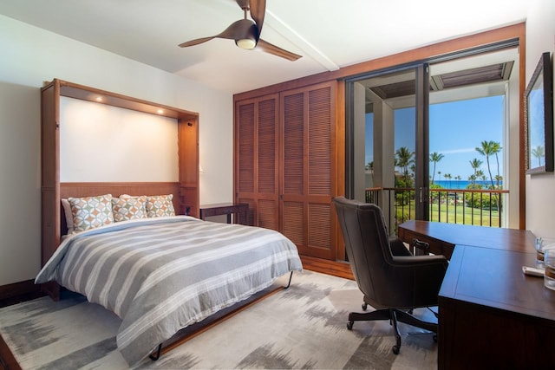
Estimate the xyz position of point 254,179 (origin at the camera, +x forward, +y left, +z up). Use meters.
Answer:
(4.70, 0.38, 0.09)

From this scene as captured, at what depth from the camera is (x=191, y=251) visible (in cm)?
208

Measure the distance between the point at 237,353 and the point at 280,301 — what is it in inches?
32.2

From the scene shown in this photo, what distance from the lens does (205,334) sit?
203cm

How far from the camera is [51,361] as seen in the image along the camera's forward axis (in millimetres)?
1708

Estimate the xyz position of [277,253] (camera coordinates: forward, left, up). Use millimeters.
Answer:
(2656, 4, -649)

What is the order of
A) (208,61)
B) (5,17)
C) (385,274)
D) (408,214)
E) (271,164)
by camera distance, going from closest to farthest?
(385,274), (5,17), (208,61), (271,164), (408,214)

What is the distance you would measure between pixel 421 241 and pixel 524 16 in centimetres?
229

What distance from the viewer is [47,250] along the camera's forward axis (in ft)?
9.08

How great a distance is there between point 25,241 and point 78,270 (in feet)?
3.62

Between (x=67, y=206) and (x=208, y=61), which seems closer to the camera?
(x=67, y=206)

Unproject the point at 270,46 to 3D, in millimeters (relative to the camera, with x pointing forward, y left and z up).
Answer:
(2543, 59, 1258)

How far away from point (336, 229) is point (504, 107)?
11.9 ft

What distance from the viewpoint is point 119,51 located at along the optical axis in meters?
3.32

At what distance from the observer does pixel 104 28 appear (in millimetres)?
2793

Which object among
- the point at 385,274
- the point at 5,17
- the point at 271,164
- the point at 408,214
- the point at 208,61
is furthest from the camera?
the point at 408,214

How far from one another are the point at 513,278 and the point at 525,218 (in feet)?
6.34

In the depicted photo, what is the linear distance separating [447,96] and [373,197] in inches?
91.8

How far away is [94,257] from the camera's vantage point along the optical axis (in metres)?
2.14

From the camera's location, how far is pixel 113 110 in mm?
3422

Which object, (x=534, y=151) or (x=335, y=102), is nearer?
(x=534, y=151)

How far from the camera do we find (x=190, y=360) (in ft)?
5.69
